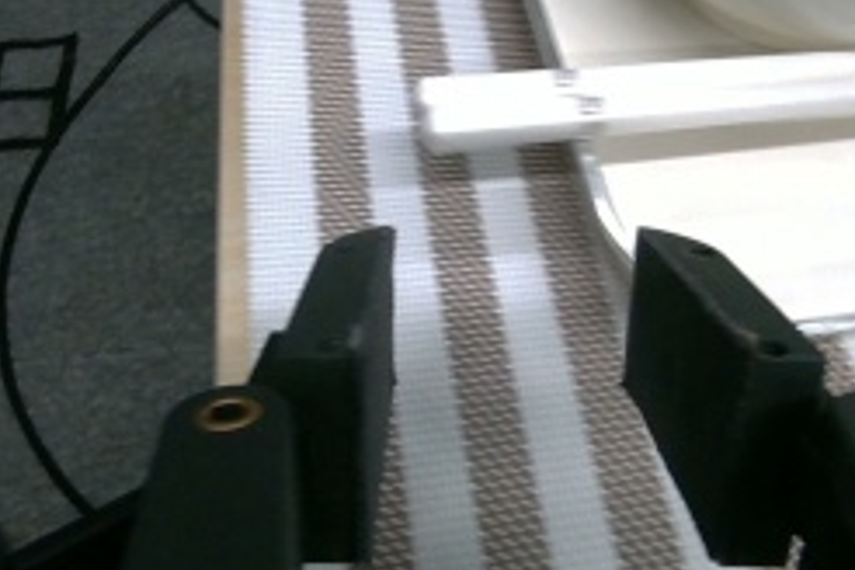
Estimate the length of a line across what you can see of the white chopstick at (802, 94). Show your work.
Real size ≈ 1.4 cm
Edge pixels: (799, 52), (805, 118)
Size in pixels = sqrt((805 - 799)^2 + (118 - 52)^2) = 66 px
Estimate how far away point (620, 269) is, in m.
0.154
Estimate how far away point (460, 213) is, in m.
0.162
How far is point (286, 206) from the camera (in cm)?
16.0
